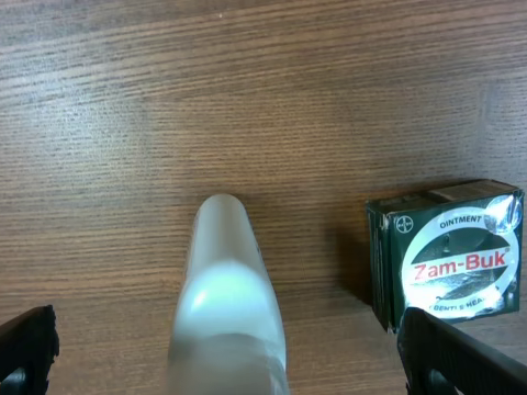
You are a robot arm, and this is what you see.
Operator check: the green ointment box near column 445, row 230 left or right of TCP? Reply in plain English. Relative to the end effector, the green ointment box falls on the right.
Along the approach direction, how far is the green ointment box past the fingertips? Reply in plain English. The along-axis distance from the fingertips to the green ointment box works out to 6.7 centimeters.
